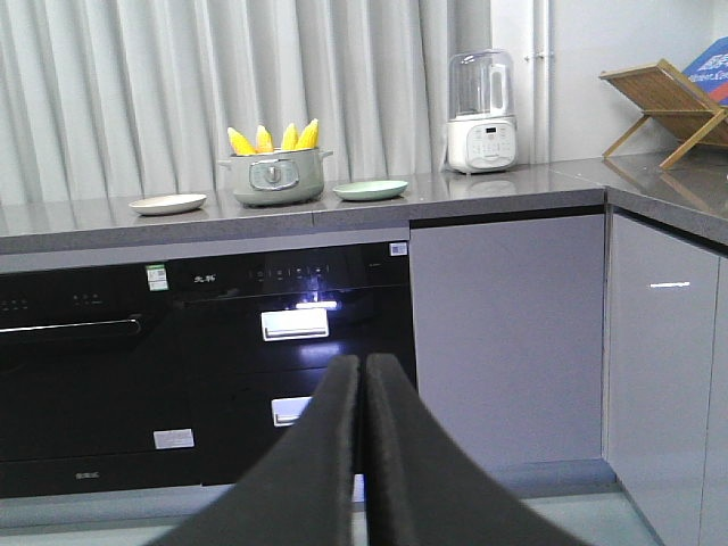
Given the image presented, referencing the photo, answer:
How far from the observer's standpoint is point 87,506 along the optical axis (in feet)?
5.084

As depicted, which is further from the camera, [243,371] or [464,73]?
[464,73]

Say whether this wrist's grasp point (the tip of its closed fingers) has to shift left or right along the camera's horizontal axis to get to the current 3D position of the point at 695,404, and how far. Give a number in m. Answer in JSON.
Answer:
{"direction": "right", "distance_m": 0.585}

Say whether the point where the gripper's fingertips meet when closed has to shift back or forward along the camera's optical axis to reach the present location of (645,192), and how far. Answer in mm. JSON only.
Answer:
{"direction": "forward", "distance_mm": 1059}

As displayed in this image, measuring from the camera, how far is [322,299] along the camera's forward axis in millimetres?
1407

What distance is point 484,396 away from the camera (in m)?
1.475

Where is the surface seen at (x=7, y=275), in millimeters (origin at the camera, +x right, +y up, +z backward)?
(-847, -49, -1347)

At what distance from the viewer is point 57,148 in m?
1.919

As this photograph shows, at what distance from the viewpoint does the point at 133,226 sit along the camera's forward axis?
4.380 feet

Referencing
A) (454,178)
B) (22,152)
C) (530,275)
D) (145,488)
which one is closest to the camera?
(530,275)

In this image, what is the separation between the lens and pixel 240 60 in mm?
1867

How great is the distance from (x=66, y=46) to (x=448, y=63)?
123.3cm

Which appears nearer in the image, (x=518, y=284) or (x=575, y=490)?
(x=518, y=284)

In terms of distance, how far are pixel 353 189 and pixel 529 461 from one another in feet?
2.853

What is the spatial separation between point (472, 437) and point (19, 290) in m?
1.187

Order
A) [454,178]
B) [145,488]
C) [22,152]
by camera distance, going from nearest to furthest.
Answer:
[145,488]
[454,178]
[22,152]

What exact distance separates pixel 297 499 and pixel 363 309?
1.353 metres

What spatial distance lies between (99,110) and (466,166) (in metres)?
1.218

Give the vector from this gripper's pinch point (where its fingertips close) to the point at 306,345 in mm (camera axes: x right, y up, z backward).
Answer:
(-149, -200, -1317)

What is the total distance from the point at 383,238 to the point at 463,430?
56.7 cm

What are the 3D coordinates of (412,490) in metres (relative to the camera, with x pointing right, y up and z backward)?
(0.006, -0.029, -0.070)

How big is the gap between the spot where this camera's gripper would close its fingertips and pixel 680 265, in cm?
107.2

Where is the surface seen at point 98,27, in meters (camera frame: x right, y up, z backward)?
(-0.851, 0.727, -1.814)

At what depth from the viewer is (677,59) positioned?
1.865 meters

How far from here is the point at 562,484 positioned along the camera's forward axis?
1.548m

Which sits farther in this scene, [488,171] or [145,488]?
[488,171]

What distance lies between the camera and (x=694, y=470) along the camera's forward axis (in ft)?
3.378
